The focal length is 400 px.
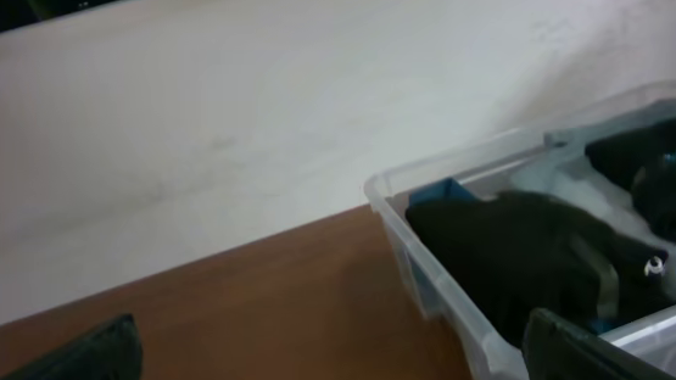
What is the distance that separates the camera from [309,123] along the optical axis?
606mm

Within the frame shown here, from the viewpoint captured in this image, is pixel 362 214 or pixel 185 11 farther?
pixel 362 214

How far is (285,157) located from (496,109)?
358mm

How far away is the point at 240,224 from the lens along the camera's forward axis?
0.644 m

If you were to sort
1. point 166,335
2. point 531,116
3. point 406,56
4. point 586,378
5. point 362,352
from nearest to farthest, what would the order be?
point 586,378, point 362,352, point 166,335, point 406,56, point 531,116

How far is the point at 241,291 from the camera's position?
0.539 metres

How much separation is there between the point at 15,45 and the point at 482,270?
2.008 feet

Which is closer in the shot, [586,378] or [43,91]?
[586,378]

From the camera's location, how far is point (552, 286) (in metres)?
0.242

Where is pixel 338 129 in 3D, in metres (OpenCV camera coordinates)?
(0.000, -0.094, 0.618)

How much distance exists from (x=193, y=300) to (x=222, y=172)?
0.192m

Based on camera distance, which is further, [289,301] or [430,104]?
[430,104]

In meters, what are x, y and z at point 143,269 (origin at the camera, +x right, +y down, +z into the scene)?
(-0.319, 0.130, 0.641)

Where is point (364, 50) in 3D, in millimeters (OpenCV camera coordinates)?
(39, -204, 581)

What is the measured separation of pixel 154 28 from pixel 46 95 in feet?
0.566

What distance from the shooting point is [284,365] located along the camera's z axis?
40.4cm

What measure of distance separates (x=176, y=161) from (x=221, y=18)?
0.214 metres

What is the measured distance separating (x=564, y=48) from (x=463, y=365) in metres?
0.548

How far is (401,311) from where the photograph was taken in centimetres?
43.2

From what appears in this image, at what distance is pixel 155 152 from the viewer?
577 mm

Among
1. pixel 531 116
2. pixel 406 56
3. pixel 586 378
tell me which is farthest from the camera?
pixel 531 116

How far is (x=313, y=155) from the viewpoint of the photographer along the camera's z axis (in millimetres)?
625

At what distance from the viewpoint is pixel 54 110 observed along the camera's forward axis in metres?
0.534
